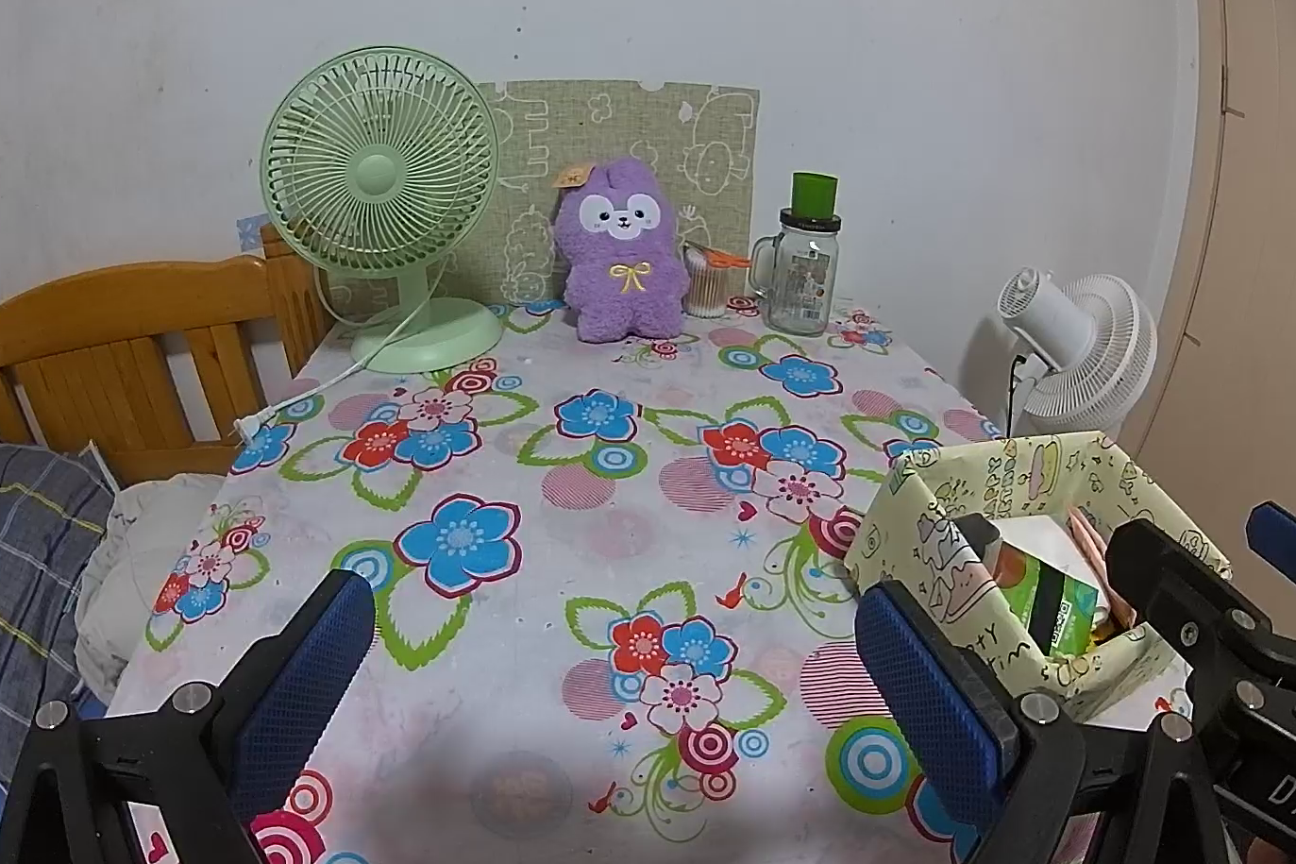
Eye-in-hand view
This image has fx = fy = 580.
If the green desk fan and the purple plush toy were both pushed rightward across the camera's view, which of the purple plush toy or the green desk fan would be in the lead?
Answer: The purple plush toy
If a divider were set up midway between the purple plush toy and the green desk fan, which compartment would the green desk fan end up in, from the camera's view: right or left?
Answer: Left
